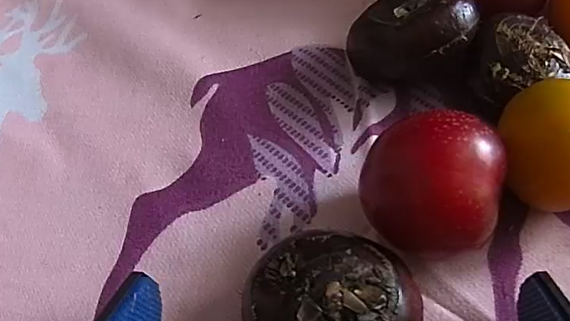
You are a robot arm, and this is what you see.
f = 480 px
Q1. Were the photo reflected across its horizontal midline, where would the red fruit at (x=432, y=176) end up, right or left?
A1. right

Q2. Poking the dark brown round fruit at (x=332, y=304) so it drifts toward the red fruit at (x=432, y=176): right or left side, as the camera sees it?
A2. left

